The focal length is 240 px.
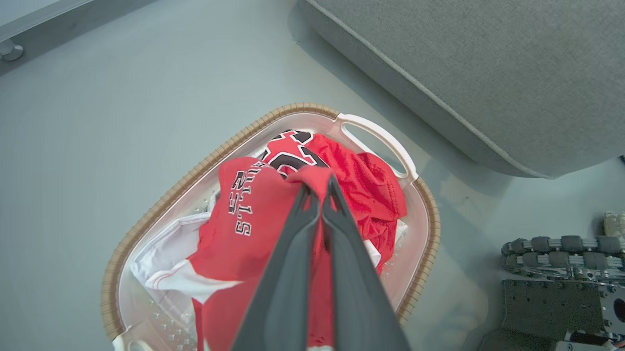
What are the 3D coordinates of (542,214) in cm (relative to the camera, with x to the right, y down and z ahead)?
(46.5, 9.5, 46.3)

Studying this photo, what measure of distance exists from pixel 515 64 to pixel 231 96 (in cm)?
41.5

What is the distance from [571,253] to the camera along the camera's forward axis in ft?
0.898

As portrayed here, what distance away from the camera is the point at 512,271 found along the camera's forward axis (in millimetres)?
383

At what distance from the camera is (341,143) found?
0.302 metres

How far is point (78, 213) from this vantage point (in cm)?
32.0

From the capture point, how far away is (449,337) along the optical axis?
356mm

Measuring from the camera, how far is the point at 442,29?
29.0 cm

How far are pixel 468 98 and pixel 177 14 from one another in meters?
0.562

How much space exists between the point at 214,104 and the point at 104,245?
269mm

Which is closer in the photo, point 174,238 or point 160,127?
point 174,238

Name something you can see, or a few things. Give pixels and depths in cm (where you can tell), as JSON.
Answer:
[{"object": "basket", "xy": [197, 171], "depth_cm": 22.4}, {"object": "white handle", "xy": [378, 142]}, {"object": "red clothing", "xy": [371, 189], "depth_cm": 27.8}, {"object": "white liner", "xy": [161, 258], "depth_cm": 22.1}]

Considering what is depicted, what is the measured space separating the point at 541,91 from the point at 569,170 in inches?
5.78

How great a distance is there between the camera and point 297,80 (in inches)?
18.49

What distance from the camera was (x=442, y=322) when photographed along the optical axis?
1.186 feet

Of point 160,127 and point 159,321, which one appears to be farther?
point 160,127

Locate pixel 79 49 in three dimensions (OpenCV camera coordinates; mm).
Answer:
(-424, -215, 406)

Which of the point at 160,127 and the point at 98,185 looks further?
the point at 160,127
